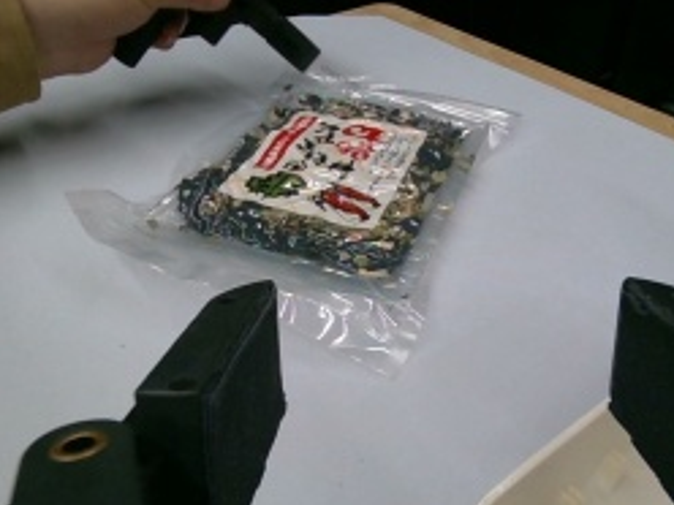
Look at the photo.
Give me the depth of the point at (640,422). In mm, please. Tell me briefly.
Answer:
I'd say 86 mm.
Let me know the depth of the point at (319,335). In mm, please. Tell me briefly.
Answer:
295 mm from the camera.
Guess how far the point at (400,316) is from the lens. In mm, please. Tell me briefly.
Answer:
Maybe 300 mm.
